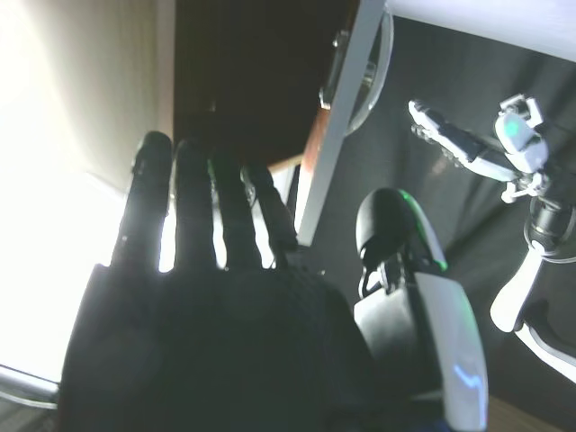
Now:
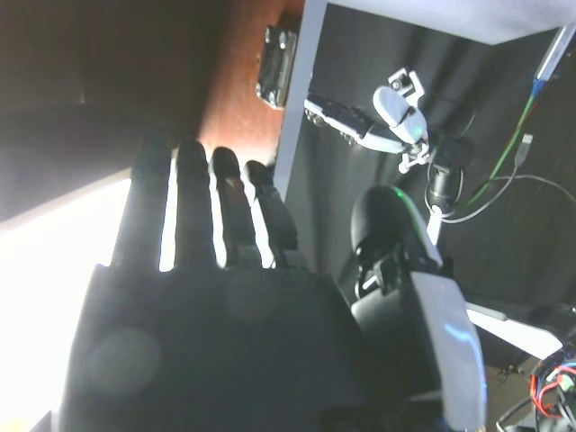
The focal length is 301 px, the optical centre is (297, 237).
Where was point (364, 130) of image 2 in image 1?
[474, 155]
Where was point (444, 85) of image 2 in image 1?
[557, 116]
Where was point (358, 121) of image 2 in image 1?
[471, 145]
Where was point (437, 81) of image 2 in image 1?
[550, 111]
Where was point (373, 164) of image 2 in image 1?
[464, 190]
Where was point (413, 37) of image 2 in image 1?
[528, 63]
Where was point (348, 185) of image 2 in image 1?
[432, 208]
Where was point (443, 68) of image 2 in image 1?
[558, 98]
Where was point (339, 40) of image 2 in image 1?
[446, 62]
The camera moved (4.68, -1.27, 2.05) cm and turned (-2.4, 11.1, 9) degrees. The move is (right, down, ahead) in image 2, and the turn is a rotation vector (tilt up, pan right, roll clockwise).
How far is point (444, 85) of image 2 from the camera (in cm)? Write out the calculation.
Same point in image 1: (557, 116)
Lens distortion: too large to triangulate
Depth ≈ 80.2 cm
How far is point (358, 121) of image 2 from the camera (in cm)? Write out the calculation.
Same point in image 1: (471, 145)
Lens distortion: small
With the camera's turn undone = (471, 145) rotated by (2.4, -11.1, -9) degrees = (387, 119)
Parallax in x = 387 − 358 = 29 px
Pixels from centre = 387 − 297 = 90 px
Depth = (focal length × move right − pixels from centre × move ahead) ÷ parallax = (301 × 4.68 − 90 × 2.05) ÷ 29 = (1408.68 − 184.5) ÷ 29 = 1224.18 ÷ 29 = 42.2 cm
